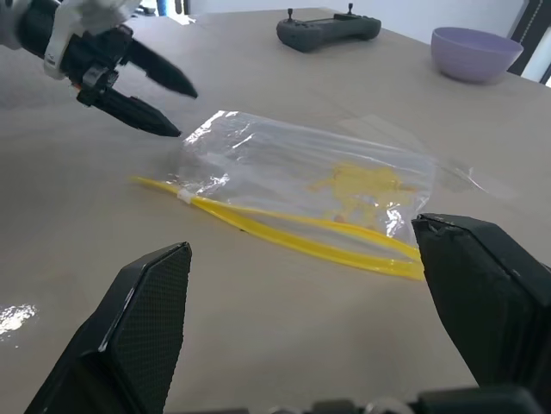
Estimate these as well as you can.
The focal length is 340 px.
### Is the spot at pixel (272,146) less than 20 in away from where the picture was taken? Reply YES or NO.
YES.

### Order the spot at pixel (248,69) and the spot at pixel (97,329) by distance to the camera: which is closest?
spot at pixel (97,329)

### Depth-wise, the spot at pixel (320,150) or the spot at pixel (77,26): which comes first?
spot at pixel (77,26)

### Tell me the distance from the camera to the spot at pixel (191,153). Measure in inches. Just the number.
11.6

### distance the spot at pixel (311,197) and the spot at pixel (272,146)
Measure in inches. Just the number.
2.9

